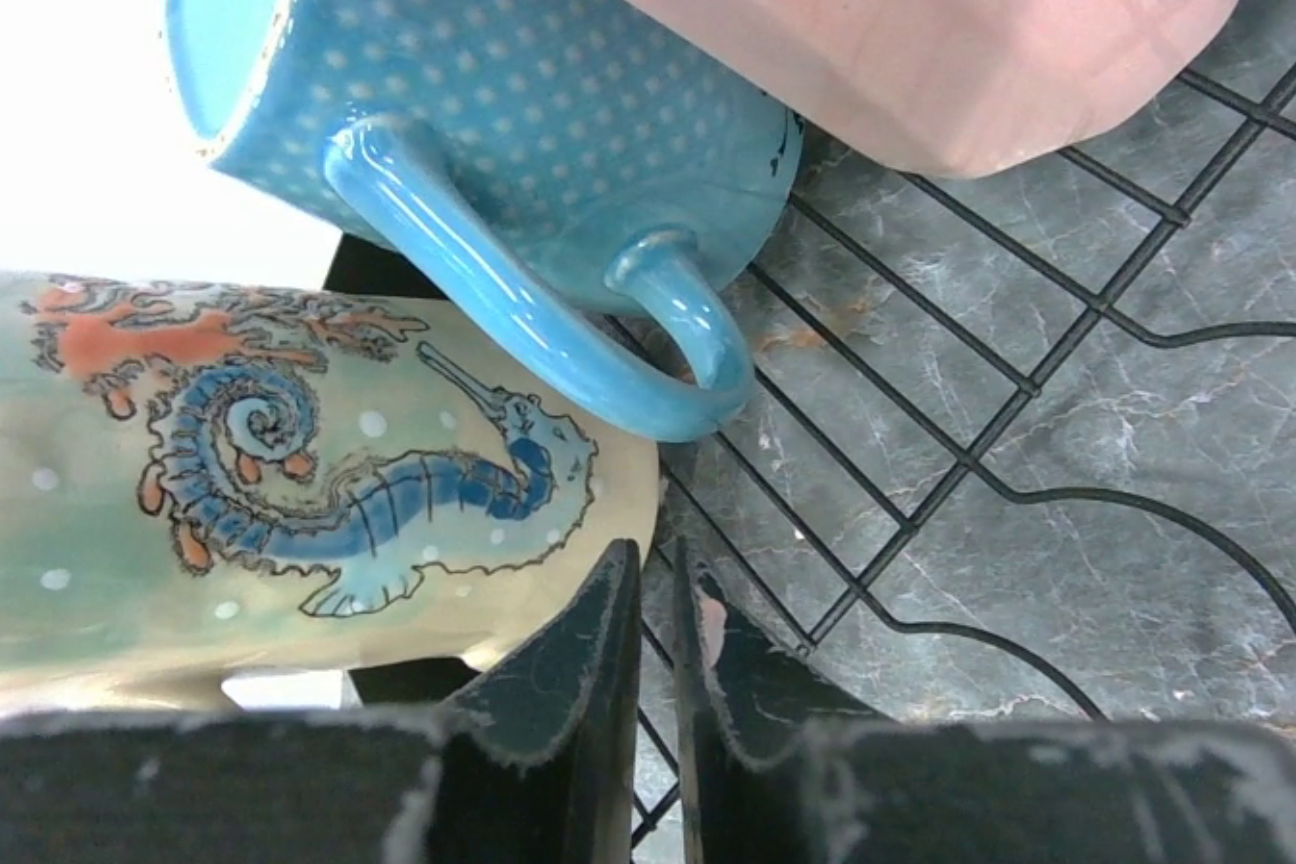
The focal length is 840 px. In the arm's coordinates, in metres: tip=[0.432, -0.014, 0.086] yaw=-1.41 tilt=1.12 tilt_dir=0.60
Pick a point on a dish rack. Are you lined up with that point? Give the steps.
Dish rack: at (1177, 212)
Spot straight below the gripper: (848, 547)
Gap right in the picture ≈ 0.075 m
Gap up in the picture ≈ 0.061 m
Picture right, in the arm's axes = (cos(yaw), sin(yaw)) = (cos(-1.41), sin(-1.41)) = (0.160, -0.987)
Picture up, in the arm's axes = (-sin(yaw), cos(yaw)) = (0.987, 0.160)
Move = gap right * picture right + gap up * picture up = 0.075 * (0.160, -0.987) + 0.061 * (0.987, 0.160) = (0.072, -0.064) m
Target = tip + move = (0.432, -0.014) + (0.072, -0.064) = (0.504, -0.078) m
Length of the move = sqrt(0.072^2 + (-0.064)^2) = 0.096 m
Lined up (within 0.02 m)? 0.096 >= 0.02, so no
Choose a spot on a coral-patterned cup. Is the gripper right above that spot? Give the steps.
Coral-patterned cup: at (218, 478)
Spot straight below the gripper: (848, 547)
Gap right in the picture ≈ -0.039 m
Gap up in the picture ≈ 0.014 m
Picture right, in the arm's axes = (cos(yaw), sin(yaw)) = (cos(-1.41), sin(-1.41)) = (0.160, -0.987)
Picture up, in the arm's axes = (-sin(yaw), cos(yaw)) = (0.987, 0.160)
Move = gap right * picture right + gap up * picture up = -0.039 * (0.160, -0.987) + 0.014 * (0.987, 0.160) = (0.008, 0.041) m
Target = tip + move = (0.432, -0.014) + (0.008, 0.041) = (0.440, 0.027) m
Length of the move = sqrt(0.008^2 + 0.041^2) = 0.042 m
Lined up (within 0.02 m)? 0.042 >= 0.02, so no
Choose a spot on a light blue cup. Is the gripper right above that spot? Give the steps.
Light blue cup: at (507, 131)
Spot straight below the gripper: (848, 547)
Gap right in the picture ≈ -0.001 m
Gap up in the picture ≈ 0.069 m
Picture right, in the arm's axes = (cos(yaw), sin(yaw)) = (cos(-1.41), sin(-1.41)) = (0.160, -0.987)
Picture up, in the arm's axes = (-sin(yaw), cos(yaw)) = (0.987, 0.160)
Move = gap right * picture right + gap up * picture up = -0.001 * (0.160, -0.987) + 0.069 * (0.987, 0.160) = (0.068, 0.012) m
Target = tip + move = (0.432, -0.014) + (0.068, 0.012) = (0.500, -0.002) m
Length of the move = sqrt(0.068^2 + 0.012^2) = 0.069 m
Lined up (within 0.02 m)? 0.069 >= 0.02, so no
